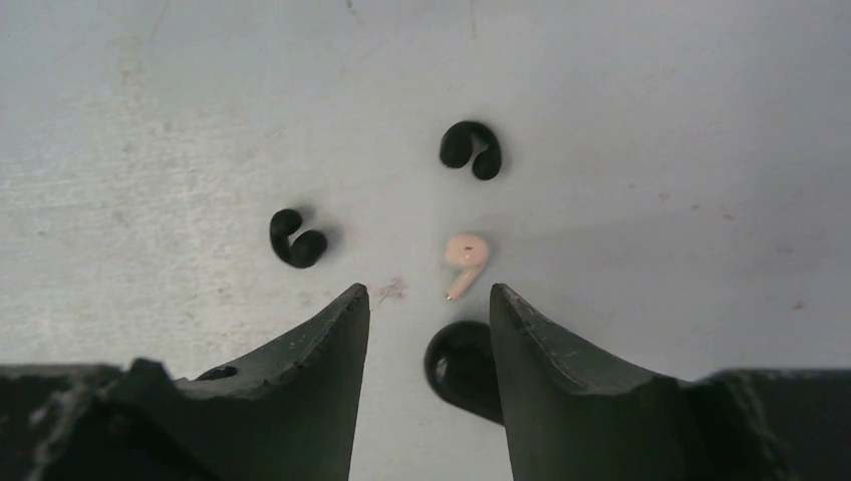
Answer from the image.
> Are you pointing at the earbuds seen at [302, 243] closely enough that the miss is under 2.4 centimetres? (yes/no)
no
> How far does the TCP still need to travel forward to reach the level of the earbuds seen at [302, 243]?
Approx. 3.3 centimetres.
